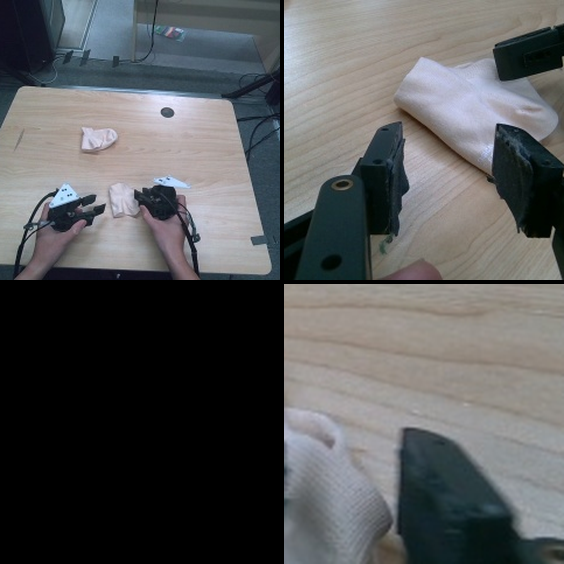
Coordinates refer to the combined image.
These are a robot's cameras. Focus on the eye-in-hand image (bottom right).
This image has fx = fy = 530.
- the spot at (553,328) depth value (inches): 5.7
- closer to camera (the spot at (319,380) vs the spot at (526,553)): spot at (526,553)
- the spot at (484,341) distance to camera (inches): 5.8
- more remote of the spot at (380,448) and the spot at (455,458): spot at (380,448)
- sensor-to-spot at (438,411) distance (inches): 5.4
- line length the spot at (438,411) to the spot at (553,328) (inches): 1.4
- distance from the spot at (526,553) to the spot at (484,341) (inches): 3.3
